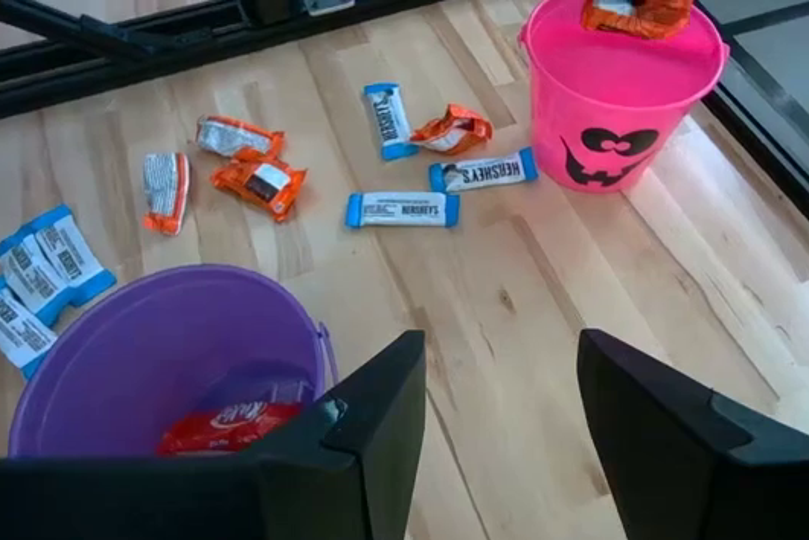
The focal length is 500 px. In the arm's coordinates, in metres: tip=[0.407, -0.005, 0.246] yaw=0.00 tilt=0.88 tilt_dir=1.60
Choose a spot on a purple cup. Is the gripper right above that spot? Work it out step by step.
Purple cup: pixel (75, 343)
Spot straight below the gripper: (501, 490)
Error right in the picture: about -0.222 m
Error up in the picture: about 0.057 m
Picture right, in the arm's axes = (cos(yaw), sin(yaw)) = (cos(0.00), sin(0.00)) = (1.000, 0.000)
Picture up, in the arm's axes = (-sin(yaw), cos(yaw)) = (0.000, 1.000)
Move = error right * picture right + error up * picture up = -0.222 * (1.000, 0.000) + 0.057 * (0.000, 1.000) = (-0.222, 0.057) m
Goal = tip + move = (0.407, -0.005) + (-0.222, 0.057) = (0.185, 0.052) m
Length of the move = sqrt((-0.222)^2 + 0.057^2) = 0.229 m
Lined up (within 0.02 m)? 0.229 >= 0.02, so no
